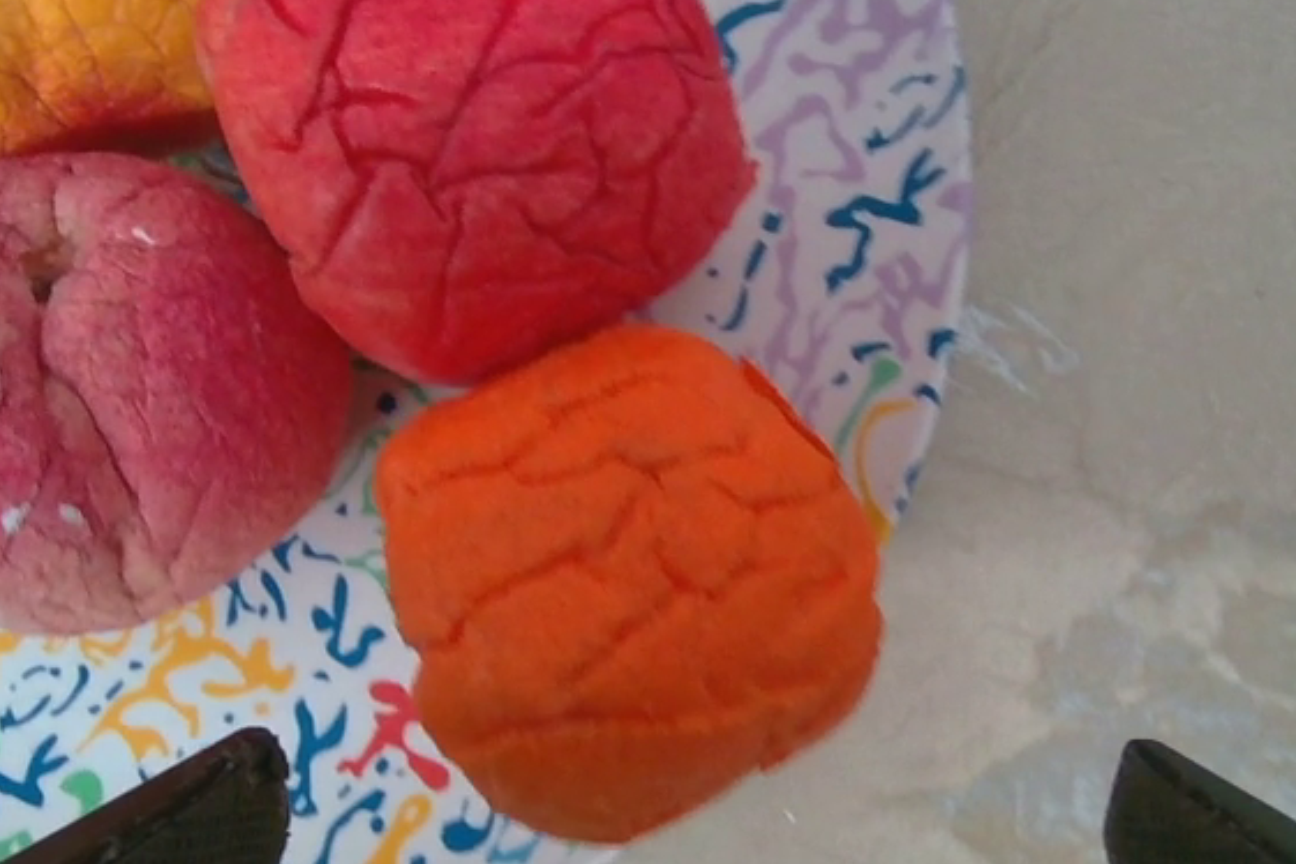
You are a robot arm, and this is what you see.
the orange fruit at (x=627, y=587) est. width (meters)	0.050
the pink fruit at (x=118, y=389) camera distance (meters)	0.099
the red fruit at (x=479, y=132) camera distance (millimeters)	94
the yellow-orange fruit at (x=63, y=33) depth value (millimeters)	107
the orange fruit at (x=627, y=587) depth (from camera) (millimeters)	91
